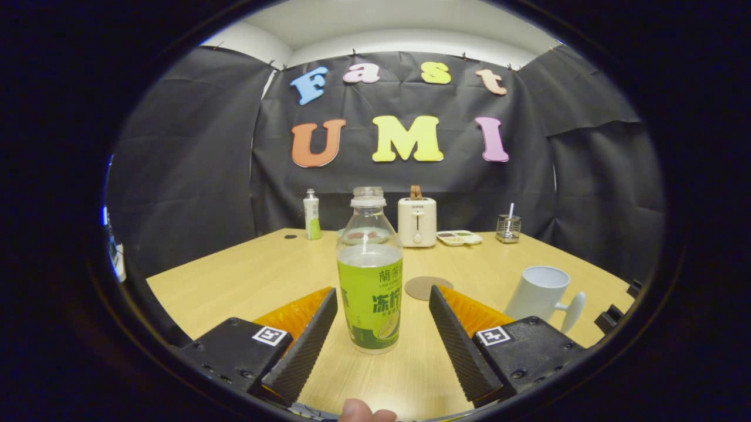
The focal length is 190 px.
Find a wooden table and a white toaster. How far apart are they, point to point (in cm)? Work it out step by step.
Wooden table: at (258, 275), depth ≈ 33.8 cm
White toaster: at (416, 221), depth ≈ 55.0 cm
Offset across the image ≈ 40.5 cm
Depth offset = 55.0 − 33.8 = 21.2 cm
Straight-line distance = √(offset across the image² + depth offset²) = √(40.5² + 21.2²) = 45.7 cm
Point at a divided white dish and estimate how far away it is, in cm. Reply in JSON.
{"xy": [460, 237], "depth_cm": 60.7}
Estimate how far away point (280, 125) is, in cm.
82.2
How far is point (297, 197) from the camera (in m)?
0.87
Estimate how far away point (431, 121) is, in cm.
78.9
